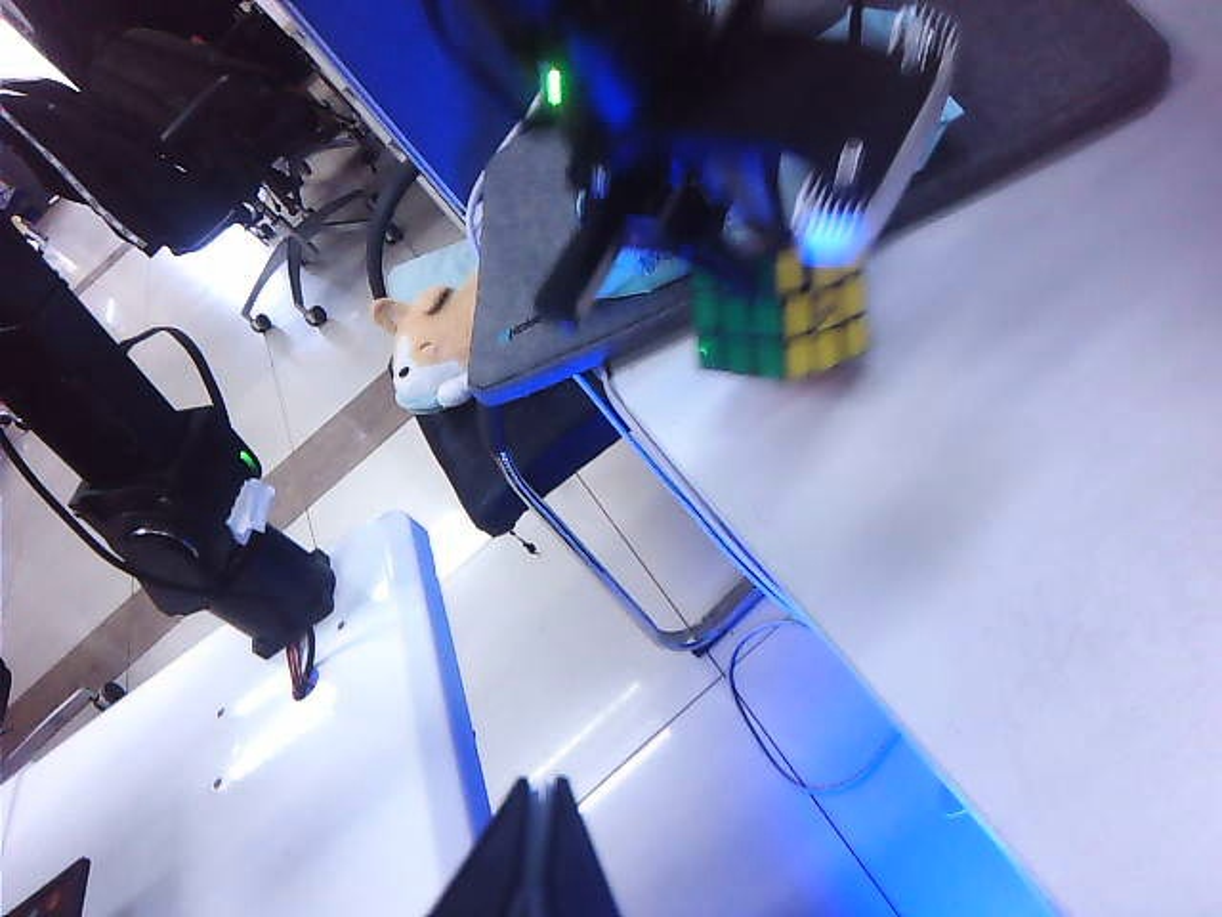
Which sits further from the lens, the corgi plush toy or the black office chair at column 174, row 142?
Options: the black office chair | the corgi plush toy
the black office chair
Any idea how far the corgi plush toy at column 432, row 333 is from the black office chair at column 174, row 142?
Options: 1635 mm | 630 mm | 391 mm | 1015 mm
1635 mm
